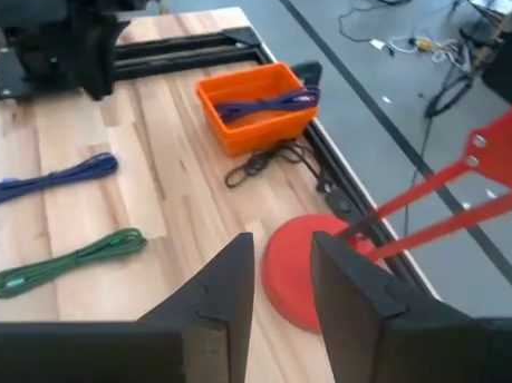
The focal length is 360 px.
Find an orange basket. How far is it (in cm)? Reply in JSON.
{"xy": [261, 128], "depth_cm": 49.8}
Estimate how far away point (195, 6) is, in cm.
237.8
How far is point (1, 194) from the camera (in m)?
0.451
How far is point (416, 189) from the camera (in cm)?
26.6
